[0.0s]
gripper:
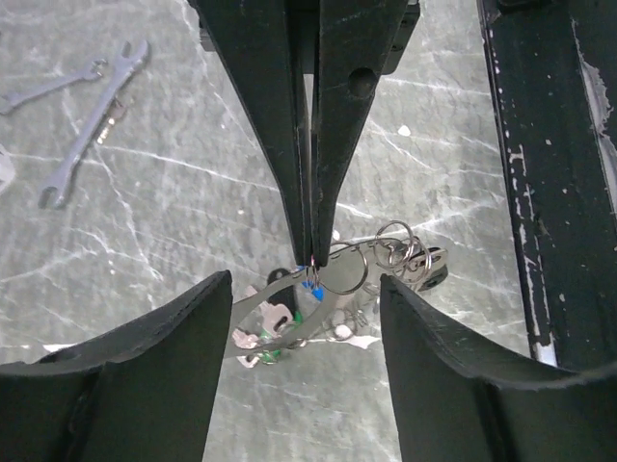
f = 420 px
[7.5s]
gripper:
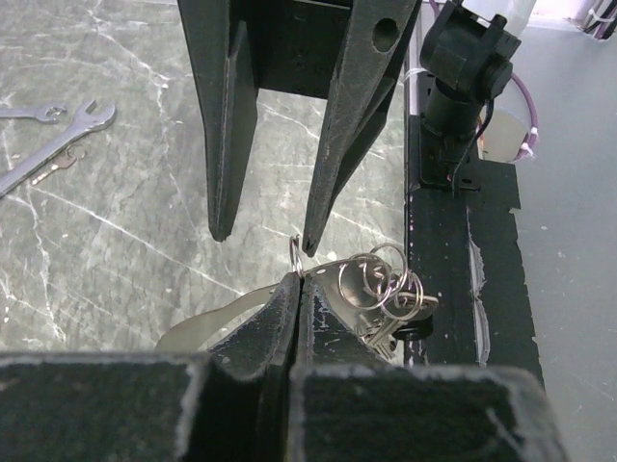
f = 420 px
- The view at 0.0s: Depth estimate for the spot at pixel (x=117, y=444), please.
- Close to 6.9 cm.
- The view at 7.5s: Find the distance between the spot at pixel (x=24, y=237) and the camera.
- It's 42.9 cm away.
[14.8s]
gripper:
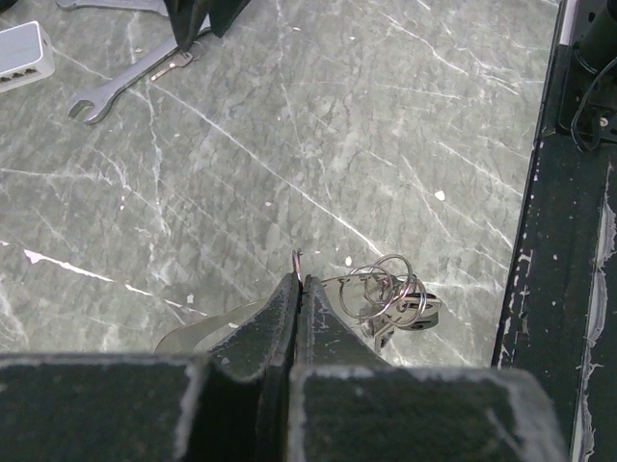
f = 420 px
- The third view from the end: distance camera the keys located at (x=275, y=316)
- Estimated at 32.5 cm.
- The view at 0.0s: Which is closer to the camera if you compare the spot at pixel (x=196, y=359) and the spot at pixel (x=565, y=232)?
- It's the spot at pixel (x=196, y=359).
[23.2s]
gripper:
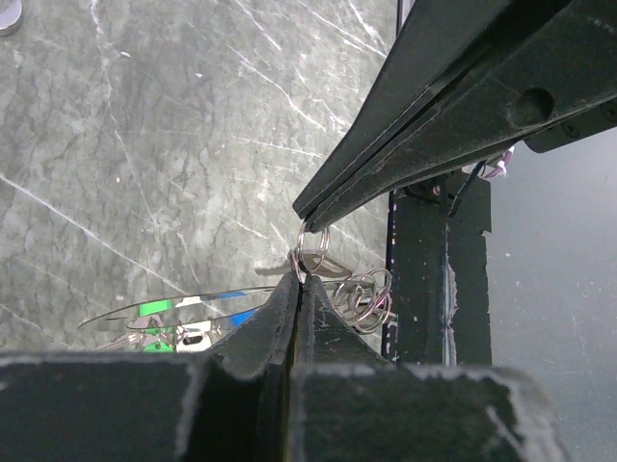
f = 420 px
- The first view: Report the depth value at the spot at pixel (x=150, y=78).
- Roughly 47.9 cm from the viewpoint.
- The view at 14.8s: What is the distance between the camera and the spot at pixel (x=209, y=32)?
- I'd estimate 49.4 cm.
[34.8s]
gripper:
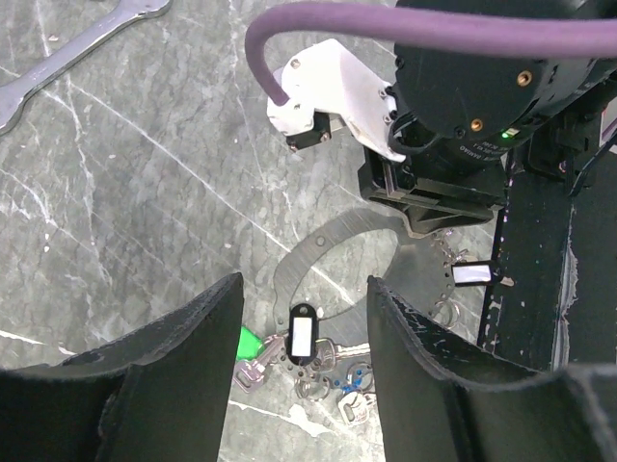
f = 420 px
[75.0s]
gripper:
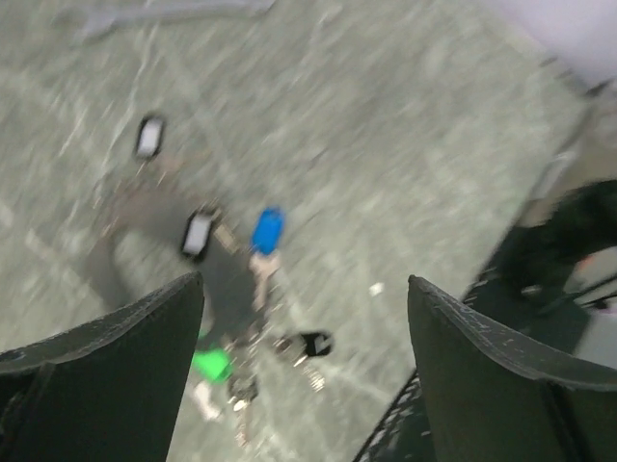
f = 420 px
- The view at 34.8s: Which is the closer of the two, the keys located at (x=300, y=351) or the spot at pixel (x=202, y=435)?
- The spot at pixel (x=202, y=435) is nearer the lens.
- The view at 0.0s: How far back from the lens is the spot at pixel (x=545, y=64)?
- I'd say 32.5 cm.
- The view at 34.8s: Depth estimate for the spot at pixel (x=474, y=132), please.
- Estimated at 15.1 cm.
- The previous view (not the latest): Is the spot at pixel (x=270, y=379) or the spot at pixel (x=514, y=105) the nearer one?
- The spot at pixel (x=514, y=105), I think.
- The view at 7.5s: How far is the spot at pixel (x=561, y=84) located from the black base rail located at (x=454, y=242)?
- Straight line: 32.7 cm.
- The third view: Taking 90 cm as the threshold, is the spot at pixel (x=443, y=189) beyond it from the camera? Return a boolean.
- False
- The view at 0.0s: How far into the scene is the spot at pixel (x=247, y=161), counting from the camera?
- That's 39.7 cm.
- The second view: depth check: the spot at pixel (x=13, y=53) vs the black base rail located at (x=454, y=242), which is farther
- The spot at pixel (x=13, y=53).
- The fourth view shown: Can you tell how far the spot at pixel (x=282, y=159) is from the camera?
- I'd estimate 40.7 cm.
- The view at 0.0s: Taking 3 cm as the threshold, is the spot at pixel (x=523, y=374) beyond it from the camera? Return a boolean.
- True
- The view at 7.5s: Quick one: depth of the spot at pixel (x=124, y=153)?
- Close to 49.1 cm.
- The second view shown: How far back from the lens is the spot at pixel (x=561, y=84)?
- It's 56.4 cm away.
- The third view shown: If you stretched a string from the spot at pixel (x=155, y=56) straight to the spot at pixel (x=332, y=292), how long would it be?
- Roughly 34.3 cm in a straight line.
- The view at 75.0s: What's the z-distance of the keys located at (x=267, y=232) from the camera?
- 37.7 cm.
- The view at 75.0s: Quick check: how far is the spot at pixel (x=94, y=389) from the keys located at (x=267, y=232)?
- They're about 29.9 cm apart.
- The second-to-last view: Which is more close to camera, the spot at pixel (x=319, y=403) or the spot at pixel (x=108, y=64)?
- The spot at pixel (x=319, y=403).
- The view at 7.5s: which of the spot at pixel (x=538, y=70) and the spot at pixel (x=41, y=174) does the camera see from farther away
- The spot at pixel (x=538, y=70) is further away.
